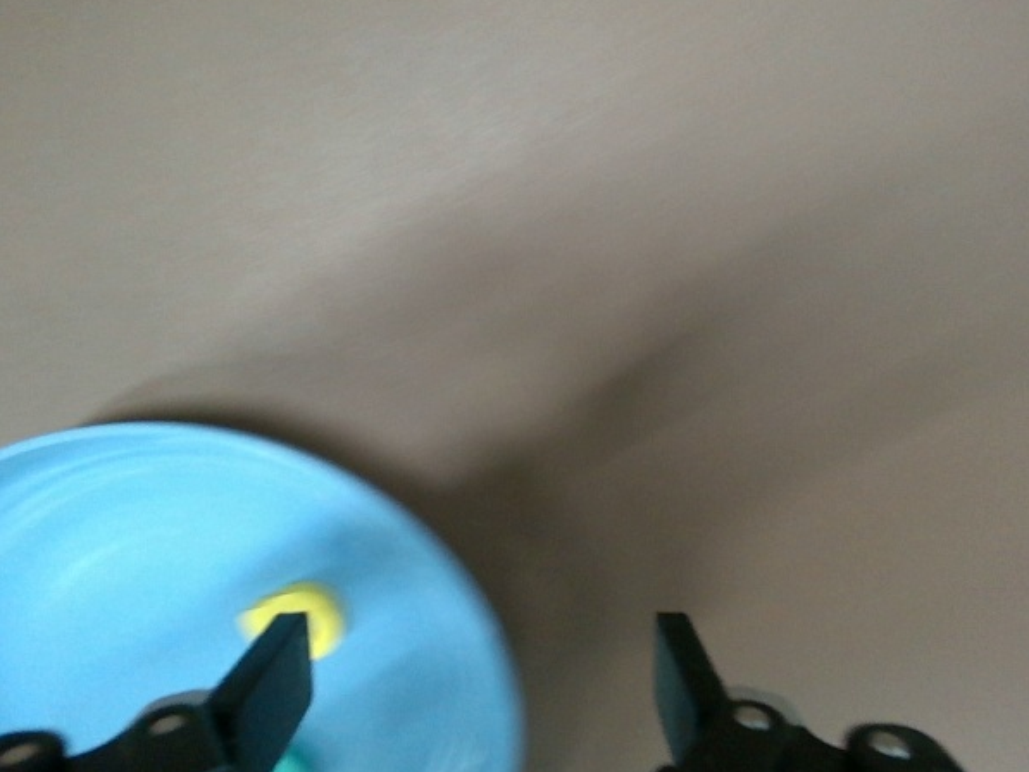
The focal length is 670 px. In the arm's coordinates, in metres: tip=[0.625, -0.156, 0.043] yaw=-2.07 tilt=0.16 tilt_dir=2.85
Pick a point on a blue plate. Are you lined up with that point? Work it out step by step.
Blue plate: pixel (124, 541)
Going straight down, the gripper lands at: (487, 542)
Gap right in the picture ≈ -0.109 m
Gap up in the picture ≈ 0.008 m
Picture right, in the arm's axes = (cos(yaw), sin(yaw)) = (cos(-2.07), sin(-2.07)) = (-0.479, -0.878)
Picture up, in the arm's axes = (-sin(yaw), cos(yaw)) = (0.878, -0.479)
Move = gap right * picture right + gap up * picture up = -0.109 * (-0.479, -0.878) + 0.008 * (0.878, -0.479) = (0.059, 0.092) m
Target = tip + move = (0.625, -0.156) + (0.059, 0.092) = (0.684, -0.064) m
Distance to move = sqrt(0.059^2 + 0.092^2) = 0.109 m
Lined up (within 0.02 m)? 0.109 >= 0.02, so no
